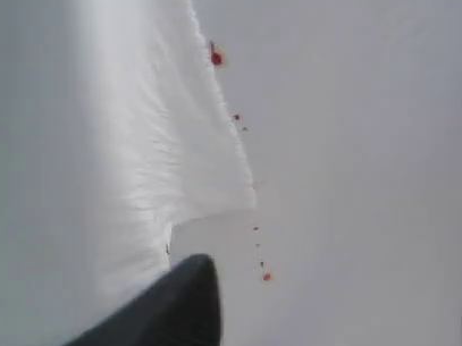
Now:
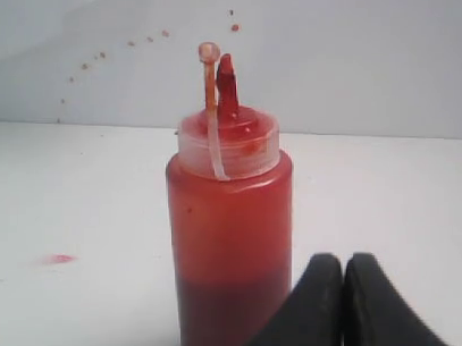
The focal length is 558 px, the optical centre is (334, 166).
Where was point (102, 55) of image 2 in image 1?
hidden
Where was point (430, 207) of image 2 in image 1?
out of view
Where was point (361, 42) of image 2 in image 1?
[409, 277]
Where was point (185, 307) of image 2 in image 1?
out of view
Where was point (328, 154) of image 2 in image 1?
out of view
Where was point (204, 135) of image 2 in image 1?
out of view
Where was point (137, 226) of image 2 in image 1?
out of view
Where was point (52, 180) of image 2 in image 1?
out of view
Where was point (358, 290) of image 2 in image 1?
on the gripper
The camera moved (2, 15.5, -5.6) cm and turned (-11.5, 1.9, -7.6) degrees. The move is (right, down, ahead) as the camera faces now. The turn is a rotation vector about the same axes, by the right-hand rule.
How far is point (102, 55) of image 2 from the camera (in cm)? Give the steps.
In image 1: hidden, so can't triangulate
Estimated depth ≈ 69.0 cm
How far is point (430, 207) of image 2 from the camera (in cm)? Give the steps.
In image 1: out of view, so can't triangulate
Estimated depth ≈ 57.8 cm
